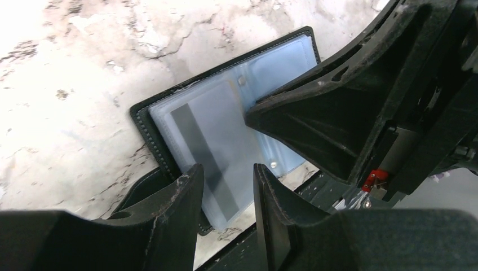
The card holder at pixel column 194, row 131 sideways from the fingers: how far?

2.2 cm left

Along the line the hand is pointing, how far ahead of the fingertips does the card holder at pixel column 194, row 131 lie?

2.2 cm

